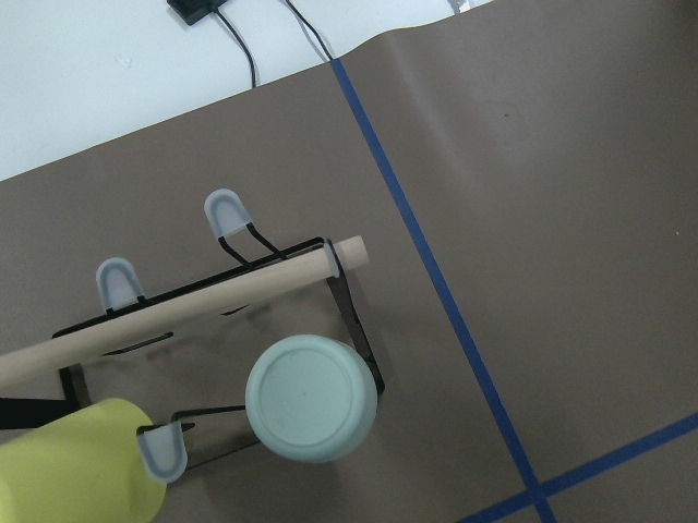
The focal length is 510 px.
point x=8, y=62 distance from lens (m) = 0.601
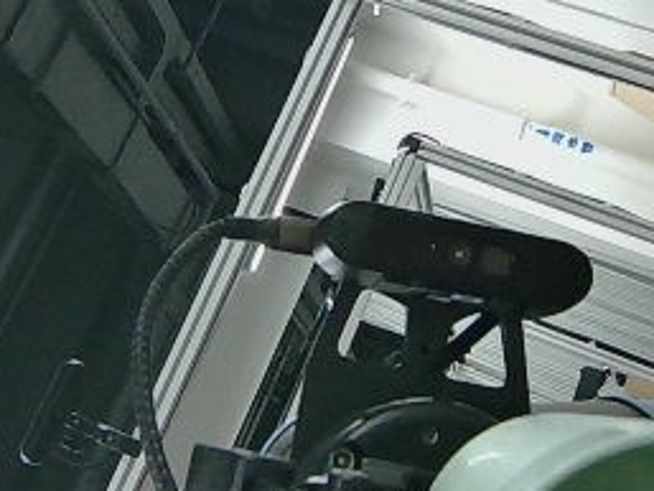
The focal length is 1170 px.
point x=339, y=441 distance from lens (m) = 0.338
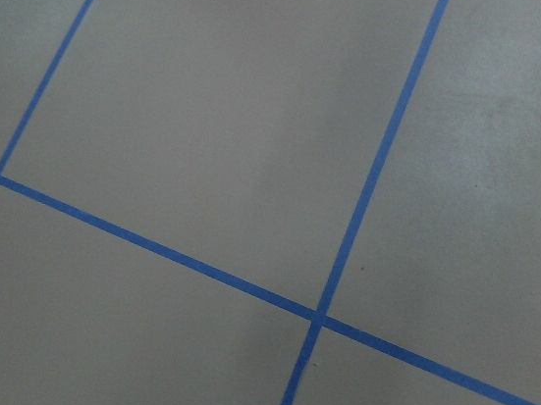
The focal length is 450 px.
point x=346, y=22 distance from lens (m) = 0.489
